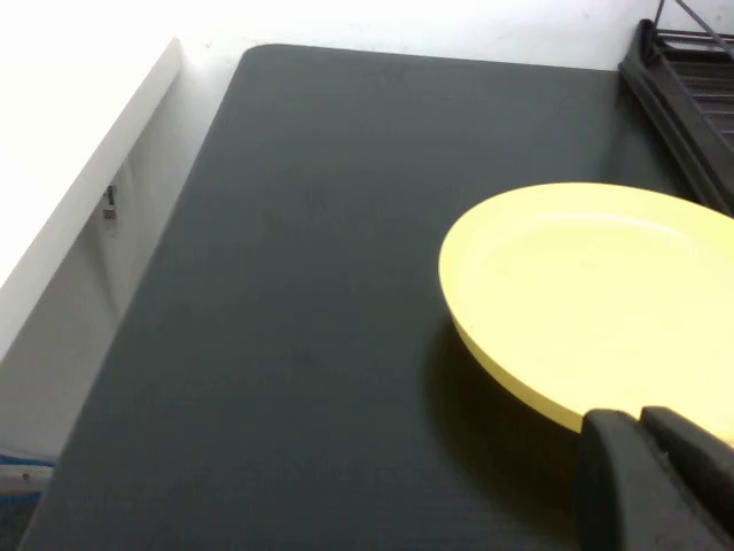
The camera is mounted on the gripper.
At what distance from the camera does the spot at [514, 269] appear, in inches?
14.2 inches
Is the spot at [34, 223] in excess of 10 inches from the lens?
yes
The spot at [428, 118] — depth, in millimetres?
528 millimetres
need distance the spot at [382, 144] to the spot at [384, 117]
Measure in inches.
1.6 inches
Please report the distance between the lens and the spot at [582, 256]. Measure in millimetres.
372 millimetres
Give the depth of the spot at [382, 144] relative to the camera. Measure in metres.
0.495 metres
